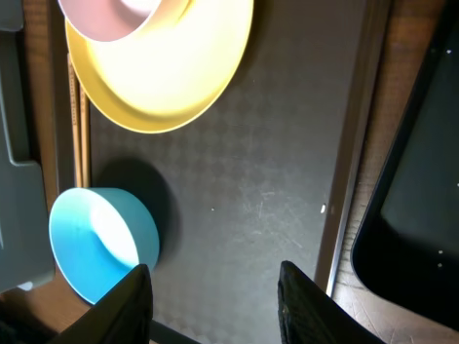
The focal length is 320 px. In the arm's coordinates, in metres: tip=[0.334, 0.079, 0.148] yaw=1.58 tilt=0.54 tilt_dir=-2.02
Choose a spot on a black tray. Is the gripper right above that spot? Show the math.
Black tray: pixel (438, 253)
Going straight down, the gripper lands at: (311, 184)
Gap right in the picture ≈ 0.082 m
Gap up in the picture ≈ -0.037 m
Picture right, in the arm's axes = (cos(yaw), sin(yaw)) = (cos(1.58), sin(1.58)) = (-0.009, 1.000)
Picture up, in the arm's axes = (-sin(yaw), cos(yaw)) = (-1.000, -0.009)
Move = gap right * picture right + gap up * picture up = 0.082 * (-0.009, 1.000) + (-0.037) * (-1.000, -0.009) = (0.036, 0.082) m
New position = tip + move = (0.334, 0.079) + (0.036, 0.082) = (0.370, 0.161) m
Distance to move = sqrt(0.036^2 + 0.082^2) = 0.090 m
Lined up (within 0.02 m)? 0.090 >= 0.02, so no
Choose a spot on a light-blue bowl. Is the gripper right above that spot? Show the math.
Light-blue bowl: pixel (104, 238)
Going straight down, the gripper lands at: (311, 184)
Gap right in the picture ≈ -0.217 m
Gap up in the picture ≈ -0.087 m
Picture right, in the arm's axes = (cos(yaw), sin(yaw)) = (cos(1.58), sin(1.58)) = (-0.009, 1.000)
Picture up, in the arm's axes = (-sin(yaw), cos(yaw)) = (-1.000, -0.009)
Move = gap right * picture right + gap up * picture up = -0.217 * (-0.009, 1.000) + (-0.087) * (-1.000, -0.009) = (0.089, -0.216) m
New position = tip + move = (0.334, 0.079) + (0.089, -0.216) = (0.423, -0.137) m
Distance to move = sqrt(0.089^2 + (-0.216)^2) = 0.234 m
Lined up (within 0.02 m)? 0.234 >= 0.02, so no
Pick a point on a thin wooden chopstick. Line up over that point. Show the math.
Thin wooden chopstick: pixel (73, 86)
Going straight down, the gripper lands at: (311, 184)
Gap right in the picture ≈ -0.243 m
Gap up in the picture ≈ 0.076 m
Picture right, in the arm's axes = (cos(yaw), sin(yaw)) = (cos(1.58), sin(1.58)) = (-0.009, 1.000)
Picture up, in the arm's axes = (-sin(yaw), cos(yaw)) = (-1.000, -0.009)
Move = gap right * picture right + gap up * picture up = -0.243 * (-0.009, 1.000) + 0.076 * (-1.000, -0.009) = (-0.074, -0.244) m
New position = tip + move = (0.334, 0.079) + (-0.074, -0.244) = (0.260, -0.165) m
Distance to move = sqrt((-0.074)^2 + (-0.244)^2) = 0.255 m
Already lined up (within 0.02 m)? 0.255 >= 0.02, so no
